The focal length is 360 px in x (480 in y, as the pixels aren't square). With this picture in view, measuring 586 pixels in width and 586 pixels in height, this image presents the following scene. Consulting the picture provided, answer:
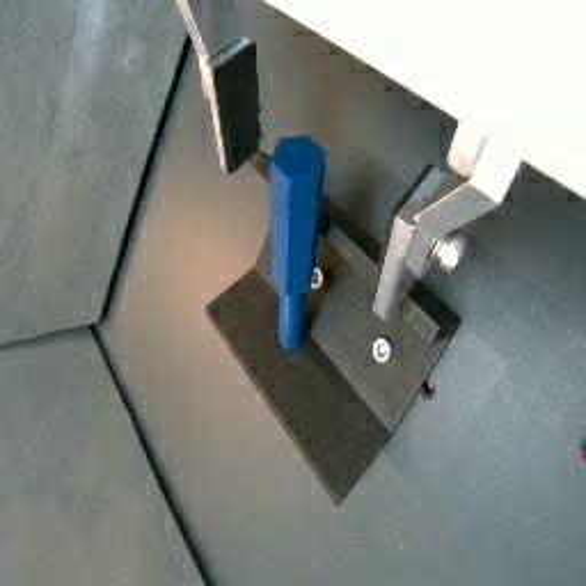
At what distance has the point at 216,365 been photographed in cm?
27.8

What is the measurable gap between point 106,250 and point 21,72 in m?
0.127

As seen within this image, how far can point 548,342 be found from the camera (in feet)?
0.514

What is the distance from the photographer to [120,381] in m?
0.357

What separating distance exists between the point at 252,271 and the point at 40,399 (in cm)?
25.8

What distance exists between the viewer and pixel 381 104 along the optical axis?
0.202m

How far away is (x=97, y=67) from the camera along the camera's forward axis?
0.296 m

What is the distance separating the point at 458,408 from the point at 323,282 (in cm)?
8.7

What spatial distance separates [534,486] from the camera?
0.159 m

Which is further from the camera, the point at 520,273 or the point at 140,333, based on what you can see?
the point at 140,333

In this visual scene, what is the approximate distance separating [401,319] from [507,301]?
48 millimetres

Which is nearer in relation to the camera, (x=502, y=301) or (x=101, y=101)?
(x=502, y=301)

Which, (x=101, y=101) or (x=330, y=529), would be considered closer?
(x=330, y=529)

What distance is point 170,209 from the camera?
0.313 metres

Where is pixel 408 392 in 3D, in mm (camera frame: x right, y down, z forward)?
(63, 39, 185)

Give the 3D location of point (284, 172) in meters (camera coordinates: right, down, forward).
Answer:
(-0.001, -0.034, 0.135)

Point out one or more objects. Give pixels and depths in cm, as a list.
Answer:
- rod (294, 241): 15.4 cm

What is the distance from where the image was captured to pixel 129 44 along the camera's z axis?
291mm
